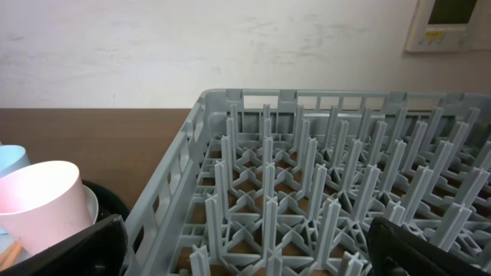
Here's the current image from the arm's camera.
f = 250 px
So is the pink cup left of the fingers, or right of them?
left
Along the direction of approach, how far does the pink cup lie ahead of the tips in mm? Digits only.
96
